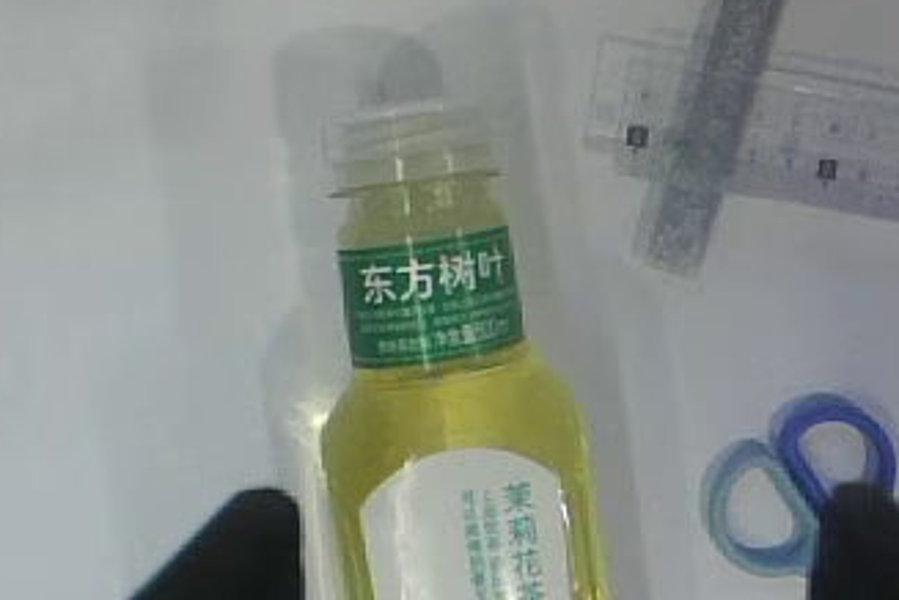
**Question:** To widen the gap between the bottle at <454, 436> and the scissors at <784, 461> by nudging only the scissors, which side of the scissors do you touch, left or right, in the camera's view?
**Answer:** left

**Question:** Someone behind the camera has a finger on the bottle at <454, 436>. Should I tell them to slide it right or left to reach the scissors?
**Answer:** right

